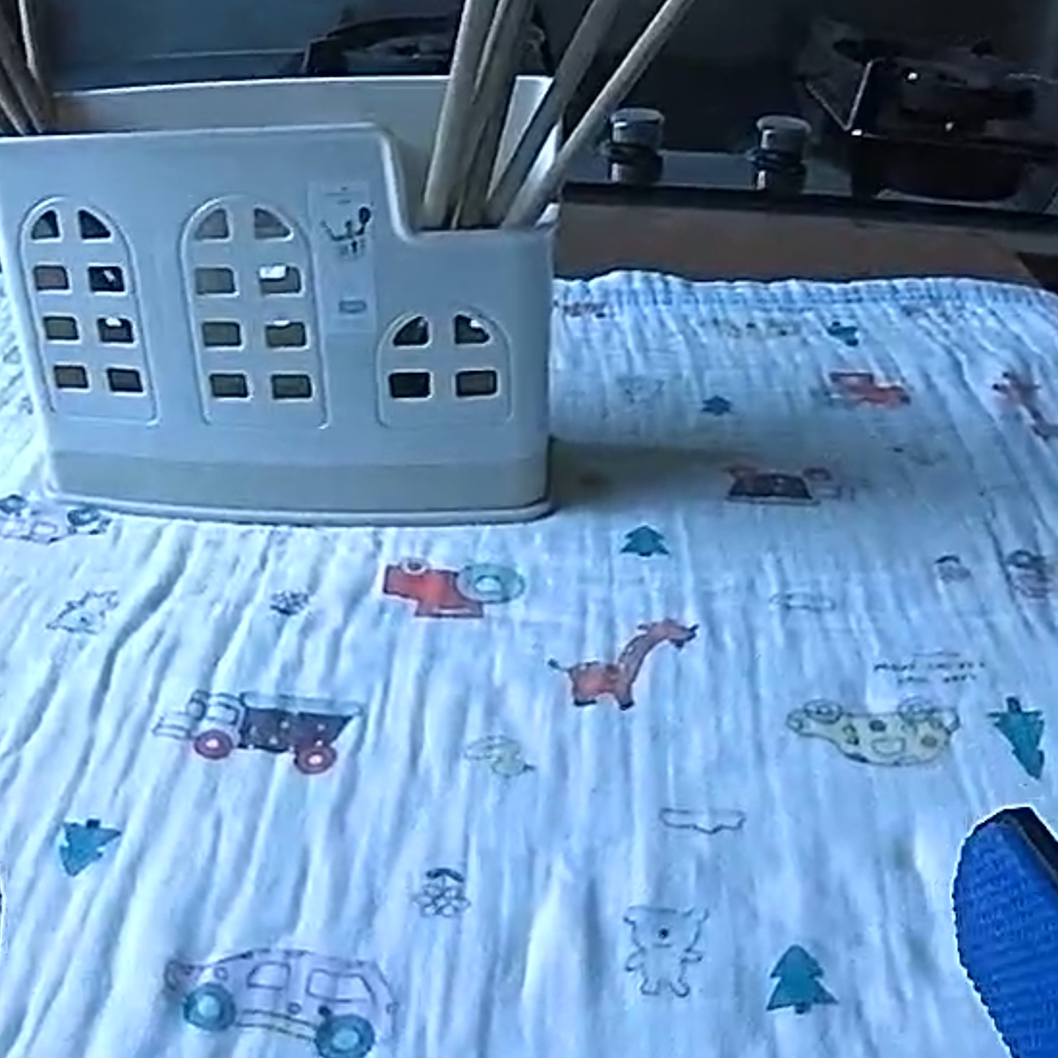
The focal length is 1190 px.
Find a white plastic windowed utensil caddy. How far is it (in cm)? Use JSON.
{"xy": [240, 323], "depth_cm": 38.3}
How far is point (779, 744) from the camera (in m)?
0.32
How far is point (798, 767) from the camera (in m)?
0.31
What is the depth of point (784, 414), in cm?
48.2
